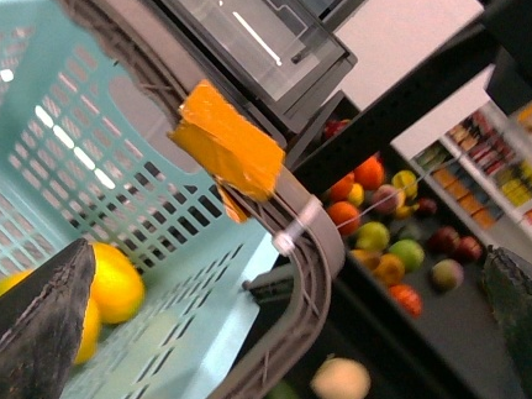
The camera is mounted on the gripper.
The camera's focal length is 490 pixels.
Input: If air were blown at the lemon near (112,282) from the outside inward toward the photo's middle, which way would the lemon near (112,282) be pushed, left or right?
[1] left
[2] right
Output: [2] right
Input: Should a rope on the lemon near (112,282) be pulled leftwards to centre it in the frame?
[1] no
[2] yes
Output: [1] no
